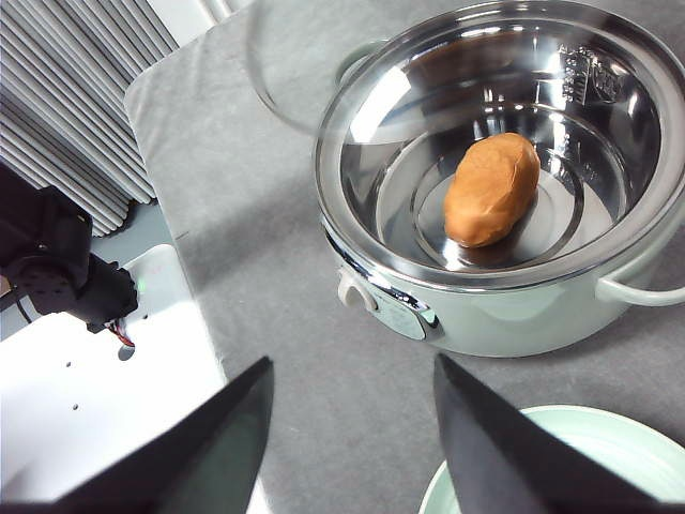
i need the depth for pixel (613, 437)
I'd estimate 12.5 inches.
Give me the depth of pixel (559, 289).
It's about 10.4 inches away.
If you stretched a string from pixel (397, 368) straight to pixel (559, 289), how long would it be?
Straight line: 6.8 inches.
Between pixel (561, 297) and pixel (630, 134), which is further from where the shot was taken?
Pixel (630, 134) sits farther back.
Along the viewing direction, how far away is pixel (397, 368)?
It's about 15.7 inches away.
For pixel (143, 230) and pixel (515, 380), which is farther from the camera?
Farther: pixel (143, 230)
